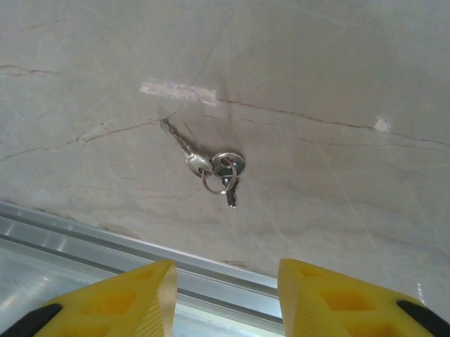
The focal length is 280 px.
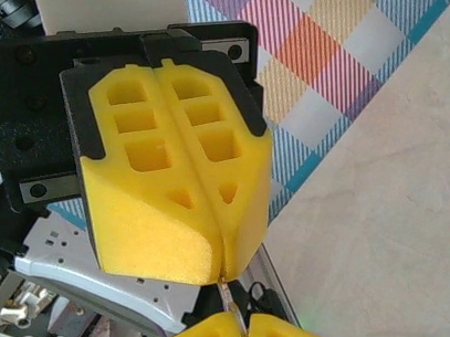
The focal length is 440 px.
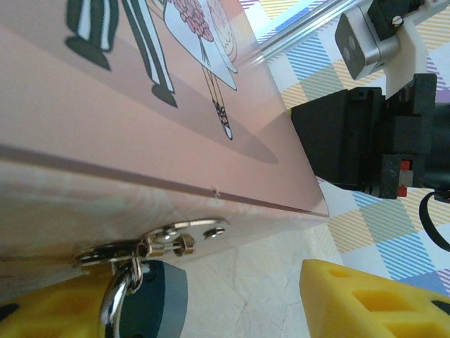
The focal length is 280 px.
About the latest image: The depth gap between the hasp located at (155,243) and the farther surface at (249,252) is 17.6 centimetres.
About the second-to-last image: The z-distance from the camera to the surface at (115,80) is 12.2 centimetres.
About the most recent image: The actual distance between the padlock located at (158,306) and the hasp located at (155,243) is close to 2.7 centimetres.
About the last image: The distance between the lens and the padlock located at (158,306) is 8.3 centimetres.
